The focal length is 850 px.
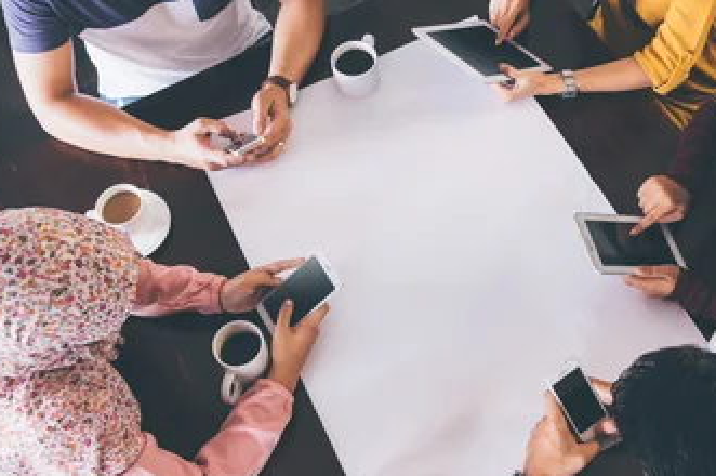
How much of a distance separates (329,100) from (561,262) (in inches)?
23.1

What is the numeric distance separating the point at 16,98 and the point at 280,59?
60.5 inches

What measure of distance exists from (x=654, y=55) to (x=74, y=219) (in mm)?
1164

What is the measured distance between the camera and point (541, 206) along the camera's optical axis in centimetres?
159

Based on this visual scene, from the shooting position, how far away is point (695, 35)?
1665mm

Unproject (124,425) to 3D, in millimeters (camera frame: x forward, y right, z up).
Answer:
(1283, -345, -278)

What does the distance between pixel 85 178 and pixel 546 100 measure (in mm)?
931

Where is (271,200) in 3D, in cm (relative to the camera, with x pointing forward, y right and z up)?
(163, -16, 7)

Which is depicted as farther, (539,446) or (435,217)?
(435,217)

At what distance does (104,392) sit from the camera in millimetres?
1289

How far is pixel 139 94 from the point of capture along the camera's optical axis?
6.86ft

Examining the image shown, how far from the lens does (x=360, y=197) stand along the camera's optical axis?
162 centimetres

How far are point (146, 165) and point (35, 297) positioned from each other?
0.57m

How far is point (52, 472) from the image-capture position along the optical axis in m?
1.25

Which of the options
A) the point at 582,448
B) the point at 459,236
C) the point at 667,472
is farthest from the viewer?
the point at 459,236

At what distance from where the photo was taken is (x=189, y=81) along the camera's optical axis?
1.78m

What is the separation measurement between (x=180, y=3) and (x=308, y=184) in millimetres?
590

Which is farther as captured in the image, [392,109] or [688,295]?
[392,109]

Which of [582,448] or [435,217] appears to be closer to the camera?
[582,448]

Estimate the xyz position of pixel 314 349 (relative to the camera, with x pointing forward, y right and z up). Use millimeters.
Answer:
(1468, -73, -192)

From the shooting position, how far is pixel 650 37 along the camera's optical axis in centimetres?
192

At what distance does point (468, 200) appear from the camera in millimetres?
1608

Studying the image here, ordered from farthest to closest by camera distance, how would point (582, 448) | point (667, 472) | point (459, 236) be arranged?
1. point (459, 236)
2. point (582, 448)
3. point (667, 472)
